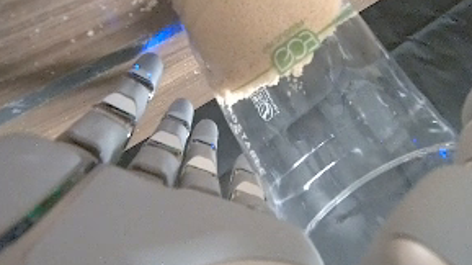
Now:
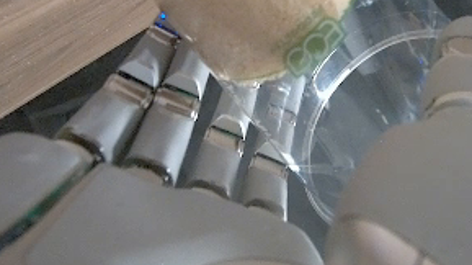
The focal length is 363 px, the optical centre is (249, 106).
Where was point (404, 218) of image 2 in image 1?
moved
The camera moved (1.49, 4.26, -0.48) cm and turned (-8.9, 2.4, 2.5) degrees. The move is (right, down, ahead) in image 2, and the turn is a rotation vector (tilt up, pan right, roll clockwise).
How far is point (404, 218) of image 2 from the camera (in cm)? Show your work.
Match in image 1: it moved, so can't triangulate
Depth by eye ≈ 5.1 cm
